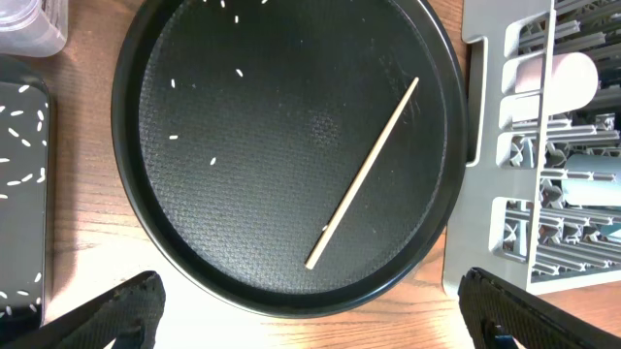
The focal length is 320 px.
Question: Sideways move to line up with the chopstick, please.
Answer: 6.4 centimeters to the right.

Question: What's the range from the camera to the chopstick?
Answer: It's 33.9 centimeters away.

